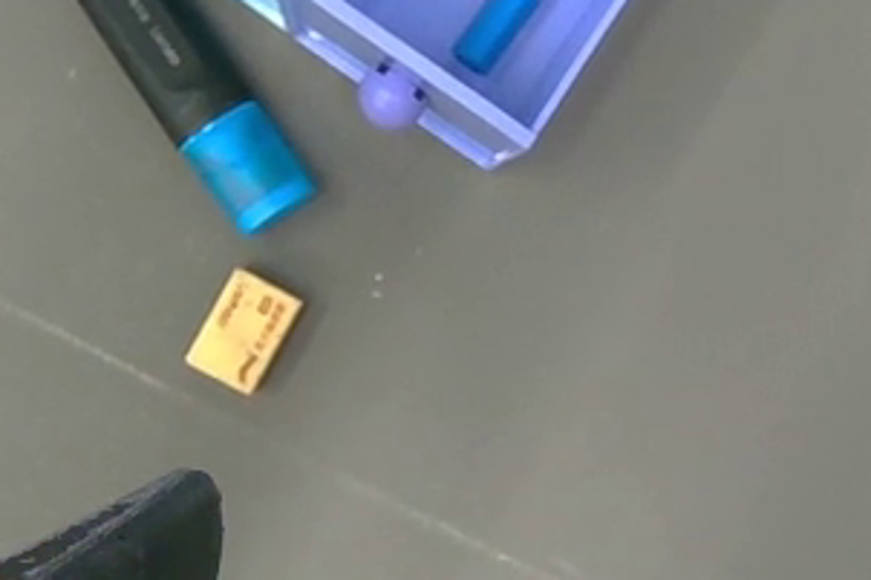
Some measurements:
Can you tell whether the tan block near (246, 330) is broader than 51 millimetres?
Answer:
No.
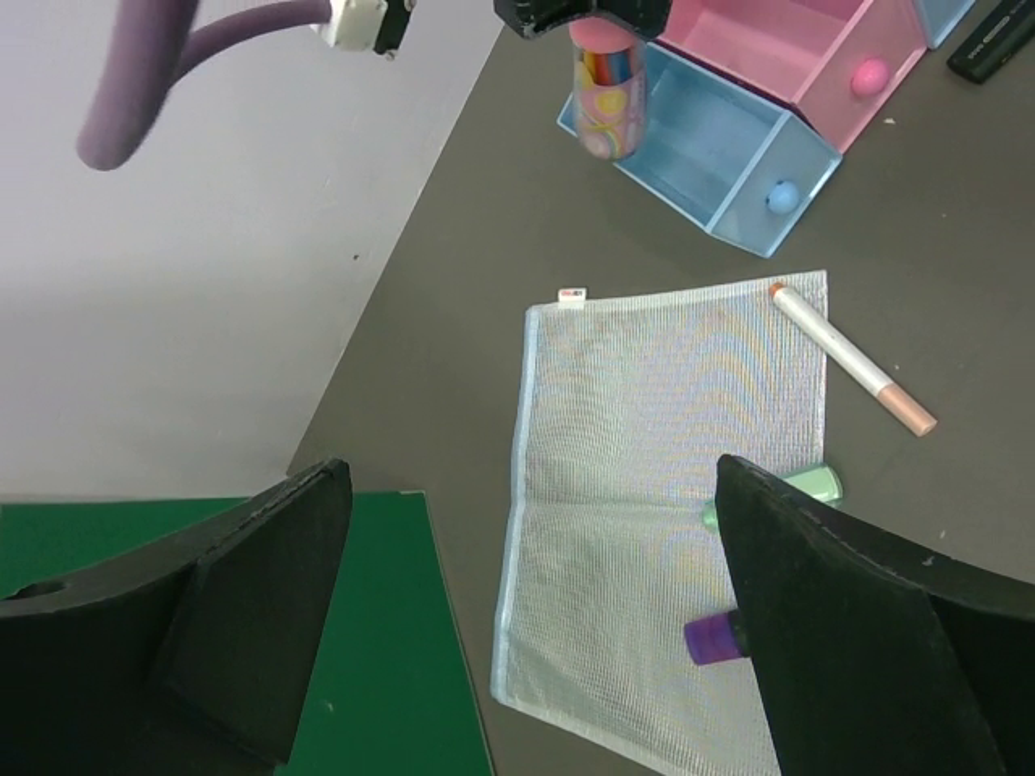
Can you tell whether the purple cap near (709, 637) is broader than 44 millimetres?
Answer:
No.
